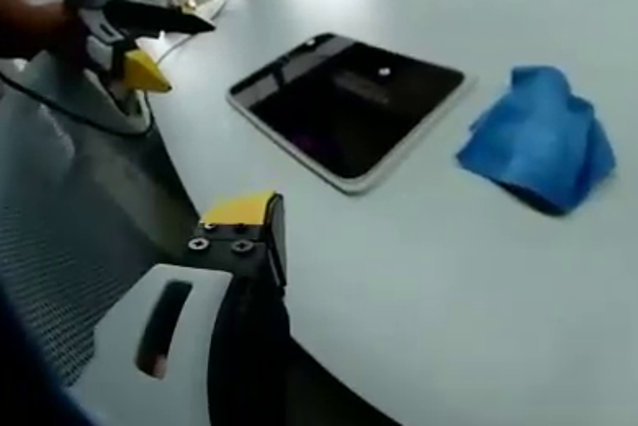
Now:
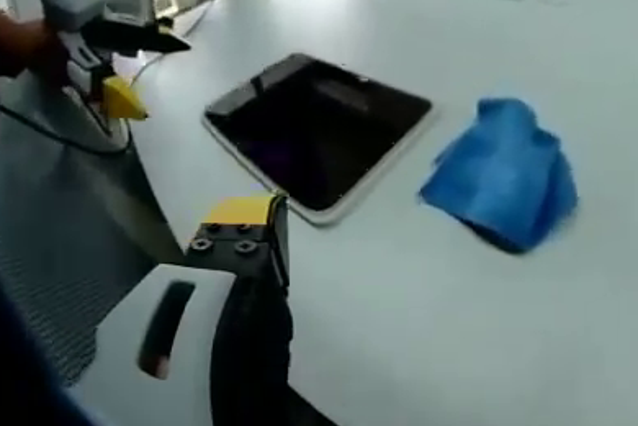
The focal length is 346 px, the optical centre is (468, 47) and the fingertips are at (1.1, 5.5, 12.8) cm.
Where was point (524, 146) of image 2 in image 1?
[561, 110]
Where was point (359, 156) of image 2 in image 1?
[389, 129]
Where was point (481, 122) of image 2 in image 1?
[514, 90]
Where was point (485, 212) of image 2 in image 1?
[522, 174]
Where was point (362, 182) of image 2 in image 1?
[395, 150]
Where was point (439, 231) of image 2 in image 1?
[474, 196]
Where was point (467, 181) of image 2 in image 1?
[502, 145]
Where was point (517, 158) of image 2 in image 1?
[555, 121]
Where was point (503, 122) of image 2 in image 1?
[538, 88]
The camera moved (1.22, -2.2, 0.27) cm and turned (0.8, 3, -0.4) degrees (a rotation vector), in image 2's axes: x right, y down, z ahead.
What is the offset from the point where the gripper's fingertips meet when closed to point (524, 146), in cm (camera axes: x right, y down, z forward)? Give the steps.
Same point in image 1: (561, 110)
Lens distortion: small
Without the rotation = (561, 110) rotated by (-0.8, -3, 0.4) degrees = (542, 115)
Parallax in y = 115 - 146 = -31 px
Pixels from centre = 115 - 47 = 68 px
Depth = (focal length × move down - pixels from centre × move ahead) / parallax = (346 × (-2.2) - 68 × 0.27) / (-31) = (-761.2 - 18.36) / (-31) = -779.56 / (-31) = 25.1 cm
Right of the camera ≈ 4.2 cm
Down from the camera ≈ 7.4 cm
From the fingertips = (right, down, depth) - fingertips = (4.2, 7.4, 25.1) - (1.1, 5.5, 12.8) = (3.1, 1.9, 12.3) cm
Is that point where the fingertips would close? no
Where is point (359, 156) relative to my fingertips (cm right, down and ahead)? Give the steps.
Same point in image 1: (389, 129)
Lens distortion: too large to triangulate
Estimated depth ≈ 26.3 cm
Right of the camera ≈ -9.0 cm
Down from the camera ≈ 8.9 cm
From the fingertips = (right, down, depth) - fingertips = (-9.0, 8.9, 26.3) - (1.1, 5.5, 12.8) = (-10.1, 3.4, 13.5) cm
Is that point where the fingertips would close? no
